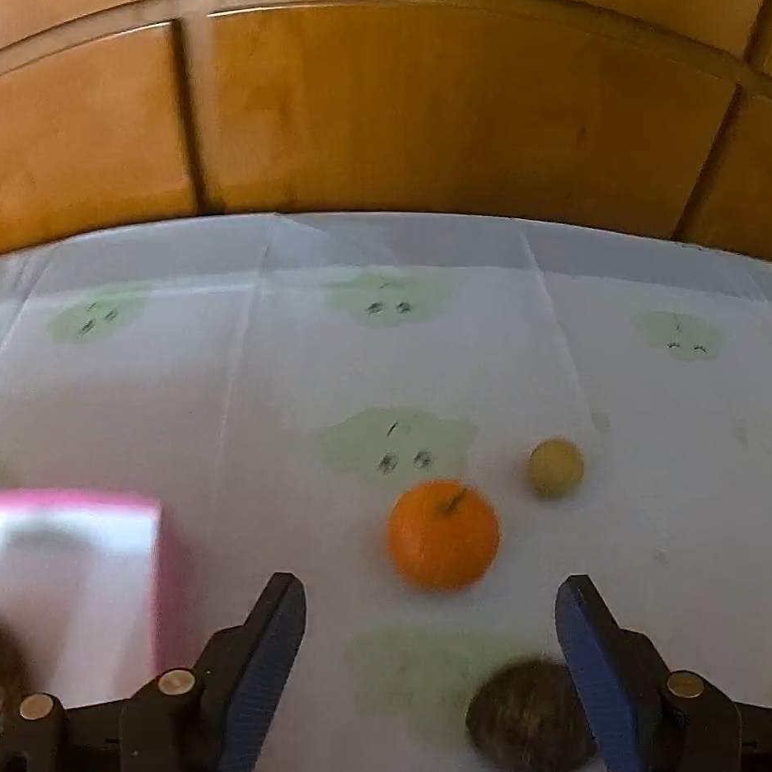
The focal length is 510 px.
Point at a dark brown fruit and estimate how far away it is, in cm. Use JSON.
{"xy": [532, 719], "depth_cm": 13.8}
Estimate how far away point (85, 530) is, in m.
0.160
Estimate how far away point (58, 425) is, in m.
0.197
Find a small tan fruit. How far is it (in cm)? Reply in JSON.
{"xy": [554, 465], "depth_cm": 19.9}
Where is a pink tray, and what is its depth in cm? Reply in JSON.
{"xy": [21, 509], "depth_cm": 14.7}
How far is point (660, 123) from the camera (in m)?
0.283
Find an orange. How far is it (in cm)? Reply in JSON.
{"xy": [442, 546], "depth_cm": 16.2}
